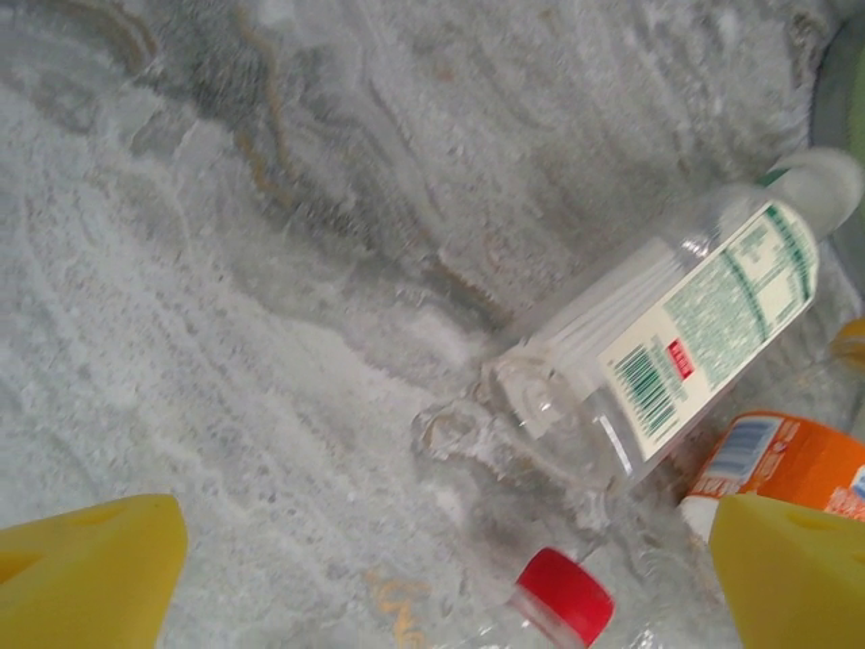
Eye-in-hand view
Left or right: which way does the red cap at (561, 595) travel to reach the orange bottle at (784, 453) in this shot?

right

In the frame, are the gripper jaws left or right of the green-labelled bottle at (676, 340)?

left

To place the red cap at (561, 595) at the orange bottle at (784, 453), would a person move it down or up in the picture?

up

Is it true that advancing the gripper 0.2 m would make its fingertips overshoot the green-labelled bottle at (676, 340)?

yep

